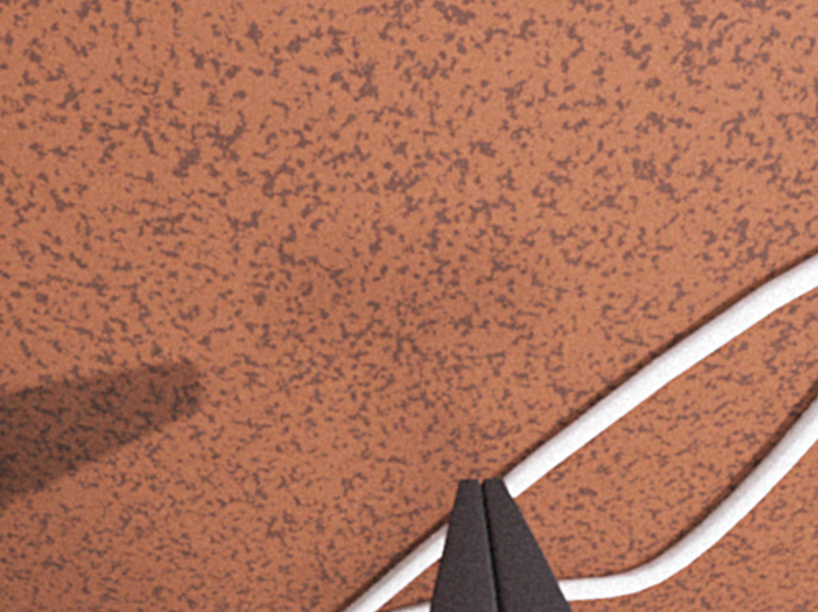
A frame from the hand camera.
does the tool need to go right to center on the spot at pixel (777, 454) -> Yes.
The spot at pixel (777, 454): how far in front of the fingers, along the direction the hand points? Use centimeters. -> 6.8
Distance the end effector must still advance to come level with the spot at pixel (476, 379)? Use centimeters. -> 7.0
